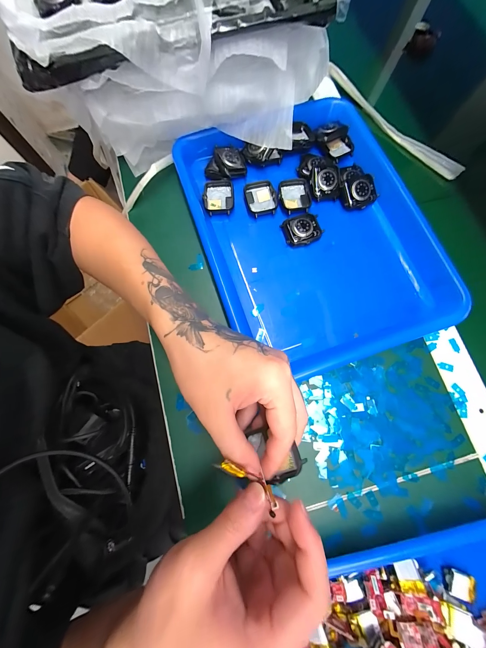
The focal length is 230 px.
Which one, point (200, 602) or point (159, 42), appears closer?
point (200, 602)

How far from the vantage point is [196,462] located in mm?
244

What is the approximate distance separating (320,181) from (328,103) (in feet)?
0.41

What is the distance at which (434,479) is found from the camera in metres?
0.24

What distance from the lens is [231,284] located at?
281mm

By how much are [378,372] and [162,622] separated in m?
0.26

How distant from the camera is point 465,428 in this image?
246mm

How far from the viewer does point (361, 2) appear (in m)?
0.55

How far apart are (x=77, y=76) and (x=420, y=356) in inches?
17.76

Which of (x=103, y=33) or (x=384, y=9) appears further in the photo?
(x=384, y=9)

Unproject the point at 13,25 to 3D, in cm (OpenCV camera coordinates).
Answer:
(-20.3, -26.3, 20.7)

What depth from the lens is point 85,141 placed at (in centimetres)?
115.4

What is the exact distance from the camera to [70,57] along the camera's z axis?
0.21m

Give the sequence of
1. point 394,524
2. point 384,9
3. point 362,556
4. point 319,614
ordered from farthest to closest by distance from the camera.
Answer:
point 384,9 → point 394,524 → point 362,556 → point 319,614

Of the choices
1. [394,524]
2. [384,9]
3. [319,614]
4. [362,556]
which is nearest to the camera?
[319,614]

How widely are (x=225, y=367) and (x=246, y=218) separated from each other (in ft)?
0.71

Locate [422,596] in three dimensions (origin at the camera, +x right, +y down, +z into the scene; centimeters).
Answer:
(14.9, 22.6, 19.5)

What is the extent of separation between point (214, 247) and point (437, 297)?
0.26 metres

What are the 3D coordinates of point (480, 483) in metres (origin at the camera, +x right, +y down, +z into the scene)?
(0.238, 0.160, 0.235)

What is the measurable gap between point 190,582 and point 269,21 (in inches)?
17.70

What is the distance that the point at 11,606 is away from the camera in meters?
0.19

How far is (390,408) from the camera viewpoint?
25.0 cm
